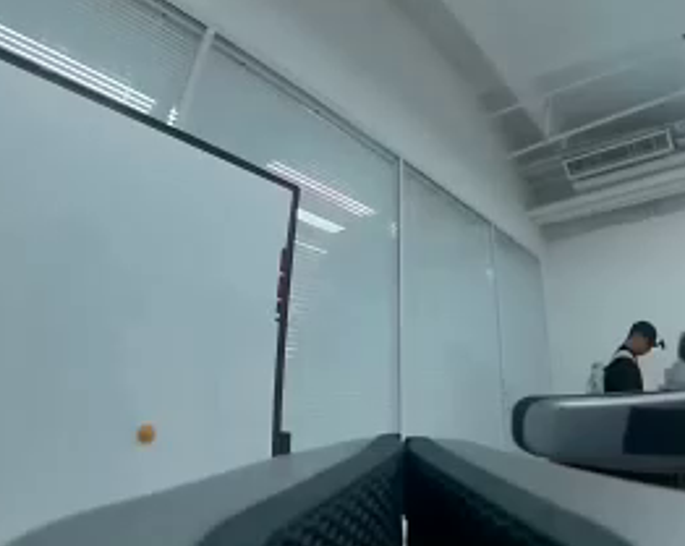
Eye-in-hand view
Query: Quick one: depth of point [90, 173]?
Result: 25.4 in
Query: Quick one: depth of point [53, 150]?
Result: 23.7 in
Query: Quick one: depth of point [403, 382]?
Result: 68.3 in
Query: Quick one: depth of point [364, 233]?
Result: 67.6 in
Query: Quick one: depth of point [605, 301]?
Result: 120.0 in
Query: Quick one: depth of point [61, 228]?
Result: 23.8 in
